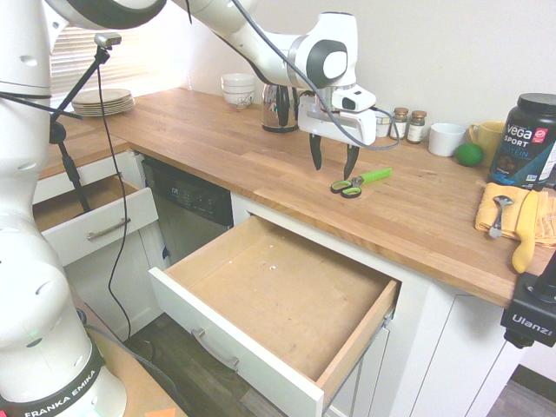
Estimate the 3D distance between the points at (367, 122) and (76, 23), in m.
0.515
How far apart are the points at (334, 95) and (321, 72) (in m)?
0.099
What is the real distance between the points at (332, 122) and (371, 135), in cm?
9.4
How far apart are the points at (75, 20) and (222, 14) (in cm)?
17.6
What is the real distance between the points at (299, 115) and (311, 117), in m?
0.038
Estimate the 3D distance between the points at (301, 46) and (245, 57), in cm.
11.6
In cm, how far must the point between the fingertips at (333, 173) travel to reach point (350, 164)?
6.9
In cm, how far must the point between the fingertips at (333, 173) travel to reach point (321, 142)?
8.3
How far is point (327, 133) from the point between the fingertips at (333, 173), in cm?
11.0
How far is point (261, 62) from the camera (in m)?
0.644
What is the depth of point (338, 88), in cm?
67.7
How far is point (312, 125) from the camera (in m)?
0.788
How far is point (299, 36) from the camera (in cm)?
60.6
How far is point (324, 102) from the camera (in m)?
0.703
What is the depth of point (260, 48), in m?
0.630
